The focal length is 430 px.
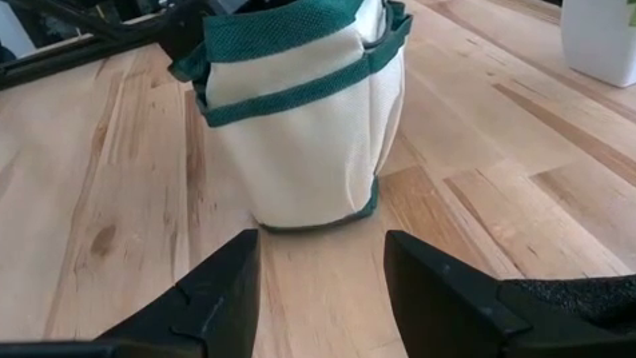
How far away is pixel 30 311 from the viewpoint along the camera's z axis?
27.5cm

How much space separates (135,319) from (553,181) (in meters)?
0.277

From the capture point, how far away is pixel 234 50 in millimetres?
199

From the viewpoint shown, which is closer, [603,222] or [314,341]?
[314,341]

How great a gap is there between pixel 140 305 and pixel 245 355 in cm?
20.6

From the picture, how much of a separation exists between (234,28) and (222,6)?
2.5 cm

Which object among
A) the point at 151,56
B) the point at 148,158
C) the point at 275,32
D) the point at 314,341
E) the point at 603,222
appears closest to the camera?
the point at 275,32

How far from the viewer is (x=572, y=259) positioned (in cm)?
23.1

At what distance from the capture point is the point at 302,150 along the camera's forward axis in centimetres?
23.1

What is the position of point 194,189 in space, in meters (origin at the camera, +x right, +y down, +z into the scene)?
(-0.100, 0.008, 0.346)

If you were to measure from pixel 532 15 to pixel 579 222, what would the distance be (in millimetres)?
302

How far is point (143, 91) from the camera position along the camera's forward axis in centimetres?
52.5

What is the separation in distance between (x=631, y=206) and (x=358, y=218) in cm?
15.1

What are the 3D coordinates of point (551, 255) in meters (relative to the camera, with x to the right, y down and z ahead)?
(0.122, 0.040, 0.236)

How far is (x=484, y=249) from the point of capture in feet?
0.809

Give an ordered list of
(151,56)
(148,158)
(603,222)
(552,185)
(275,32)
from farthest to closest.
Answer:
1. (151,56)
2. (148,158)
3. (552,185)
4. (603,222)
5. (275,32)

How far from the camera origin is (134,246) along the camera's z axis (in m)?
0.305

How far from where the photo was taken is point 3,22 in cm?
227.2

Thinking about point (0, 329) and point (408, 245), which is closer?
point (408, 245)

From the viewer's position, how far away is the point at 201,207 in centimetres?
32.4

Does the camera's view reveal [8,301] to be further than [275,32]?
Yes

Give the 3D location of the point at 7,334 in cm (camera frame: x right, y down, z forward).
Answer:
(-19.9, 10.0, 26.3)

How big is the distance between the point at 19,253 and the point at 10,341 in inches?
3.59
